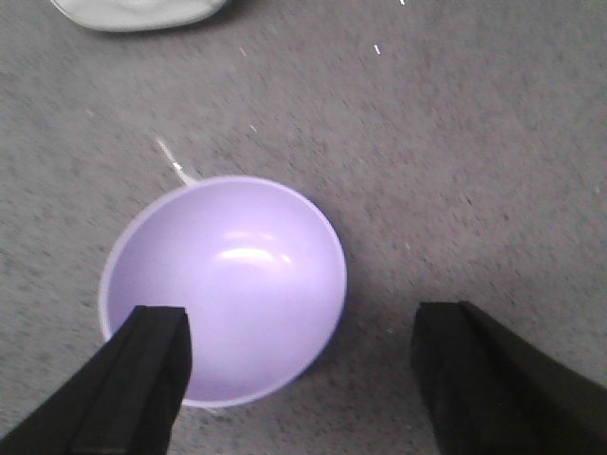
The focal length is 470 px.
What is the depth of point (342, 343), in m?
0.294
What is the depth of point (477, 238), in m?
0.326
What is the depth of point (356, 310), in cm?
30.4
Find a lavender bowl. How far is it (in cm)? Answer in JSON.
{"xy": [239, 250], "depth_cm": 30.3}
